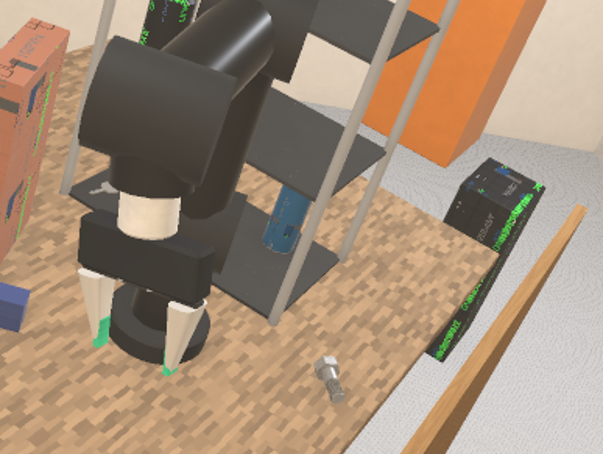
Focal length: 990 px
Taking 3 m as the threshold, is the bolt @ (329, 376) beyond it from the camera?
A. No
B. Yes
A
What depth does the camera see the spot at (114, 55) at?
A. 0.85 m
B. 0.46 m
A
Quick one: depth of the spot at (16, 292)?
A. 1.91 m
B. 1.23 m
B
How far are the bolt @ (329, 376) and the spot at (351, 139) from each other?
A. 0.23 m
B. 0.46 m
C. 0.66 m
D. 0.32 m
D
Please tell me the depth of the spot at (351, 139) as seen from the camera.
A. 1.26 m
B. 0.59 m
A
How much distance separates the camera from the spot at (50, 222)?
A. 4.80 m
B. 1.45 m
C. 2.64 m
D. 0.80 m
B
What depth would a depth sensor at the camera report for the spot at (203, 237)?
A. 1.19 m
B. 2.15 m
A
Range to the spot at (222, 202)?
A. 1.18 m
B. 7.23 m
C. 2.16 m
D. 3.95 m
A
